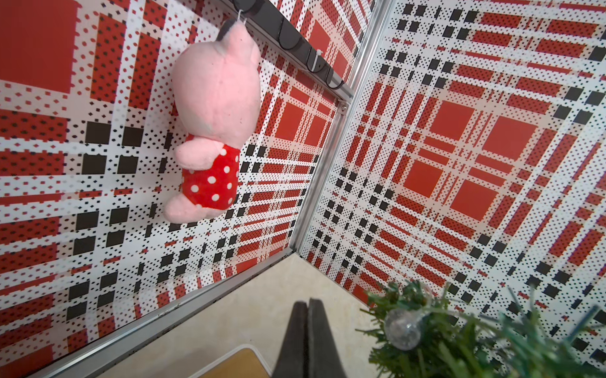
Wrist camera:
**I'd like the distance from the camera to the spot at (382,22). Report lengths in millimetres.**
About 547 millimetres from the camera.

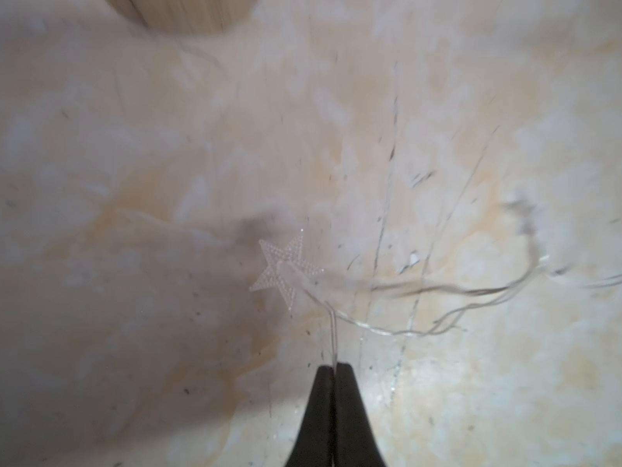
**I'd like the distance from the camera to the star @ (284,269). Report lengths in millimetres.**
About 140 millimetres from the camera.

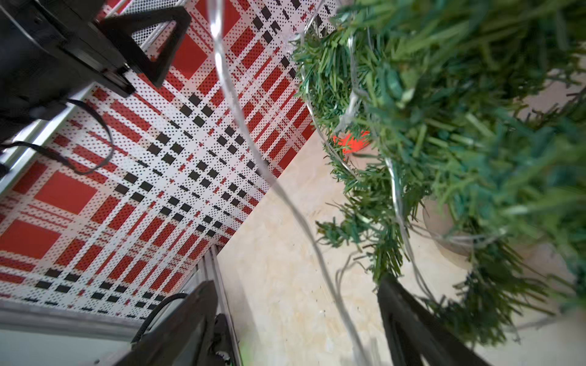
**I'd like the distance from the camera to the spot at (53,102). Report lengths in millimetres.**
About 155 millimetres from the camera.

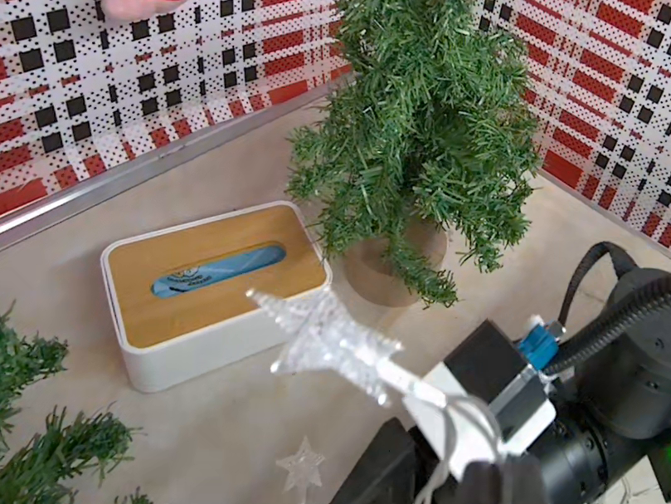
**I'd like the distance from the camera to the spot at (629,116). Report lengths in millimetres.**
About 720 millimetres from the camera.

